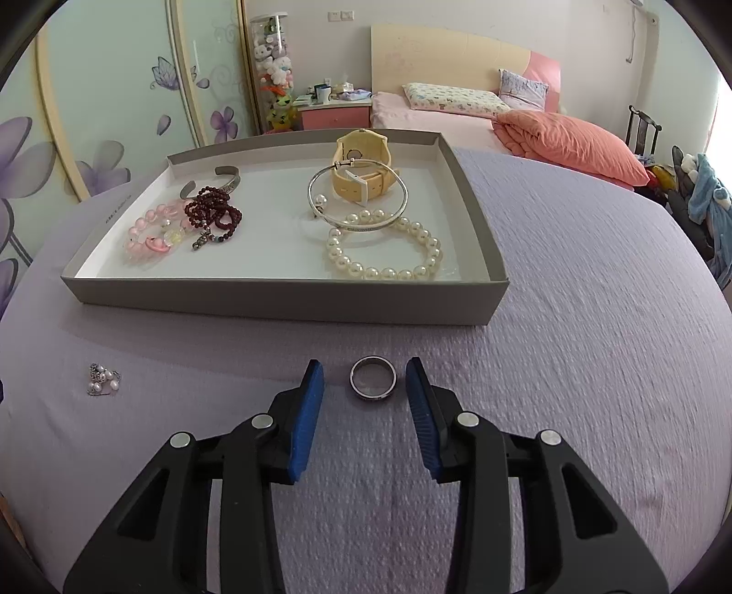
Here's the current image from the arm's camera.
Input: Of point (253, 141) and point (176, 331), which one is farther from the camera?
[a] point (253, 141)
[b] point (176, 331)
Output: a
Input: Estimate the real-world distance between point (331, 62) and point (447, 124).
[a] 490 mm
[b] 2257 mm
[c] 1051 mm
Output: c
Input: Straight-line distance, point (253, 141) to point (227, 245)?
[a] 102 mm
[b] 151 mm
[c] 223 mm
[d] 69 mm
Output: b
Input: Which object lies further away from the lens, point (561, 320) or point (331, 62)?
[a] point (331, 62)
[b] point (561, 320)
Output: a
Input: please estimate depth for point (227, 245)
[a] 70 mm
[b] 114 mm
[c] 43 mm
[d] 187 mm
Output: d
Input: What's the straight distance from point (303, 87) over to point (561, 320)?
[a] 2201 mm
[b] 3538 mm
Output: a
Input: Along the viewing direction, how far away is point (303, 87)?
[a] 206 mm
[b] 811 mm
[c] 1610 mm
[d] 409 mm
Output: c
